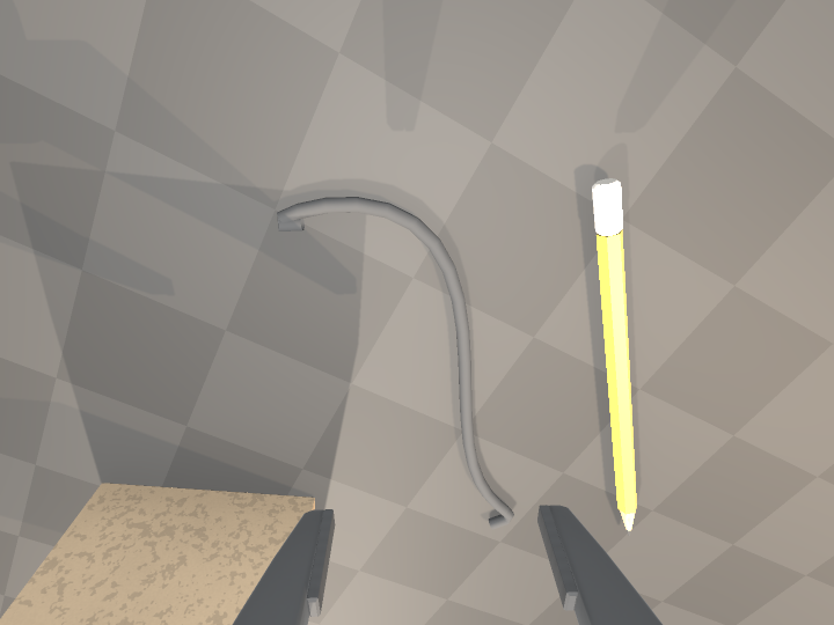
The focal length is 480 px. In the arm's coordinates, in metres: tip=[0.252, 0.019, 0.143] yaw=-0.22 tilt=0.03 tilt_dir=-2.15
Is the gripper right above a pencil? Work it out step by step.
Pencil: pixel (616, 338)
Going straight down, the gripper lands at: (428, 375)
Offset right in the image ~ 0.059 m
Offset up in the image ~ 0.017 m
Image right, in the arm's axes = (cos(yaw), sin(yaw)) = (cos(-0.22), sin(-0.22)) = (0.976, -0.218)
Image up, in the arm's axes = (-sin(yaw), cos(yaw)) = (0.218, 0.976)
Move = offset right * image right + offset up * image up = 0.059 * (0.976, -0.218) + 0.017 * (0.218, 0.976) = (0.061, 0.004) m
New position = tip + move = (0.252, 0.019) + (0.061, 0.004) = (0.313, 0.023) m
Length of the move = sqrt(0.061**2 + 0.004**2) = 0.061 m
Lined up (within 0.02 m)? 0.061 >= 0.02, so no
